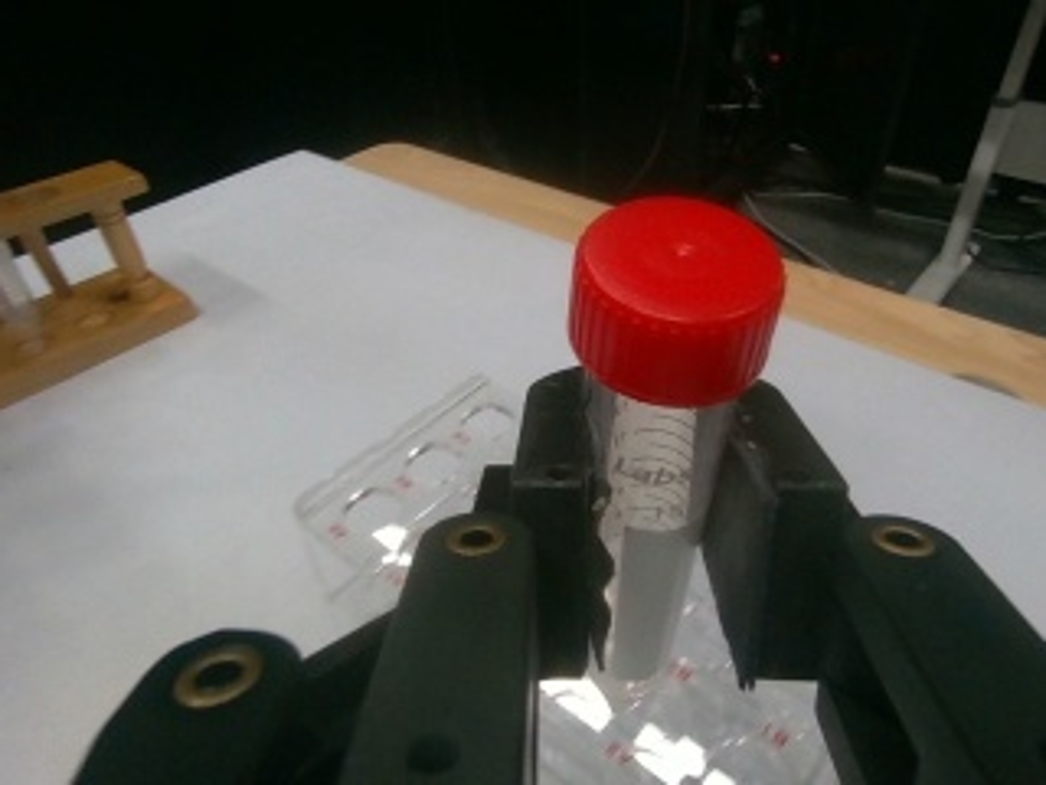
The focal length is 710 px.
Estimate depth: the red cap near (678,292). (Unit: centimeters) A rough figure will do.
Around 6 centimeters.
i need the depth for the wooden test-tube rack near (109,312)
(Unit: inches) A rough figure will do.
The camera is 15 inches from the wooden test-tube rack near (109,312).
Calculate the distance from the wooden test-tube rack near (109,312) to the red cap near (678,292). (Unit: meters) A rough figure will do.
Around 0.43 meters, point to point.
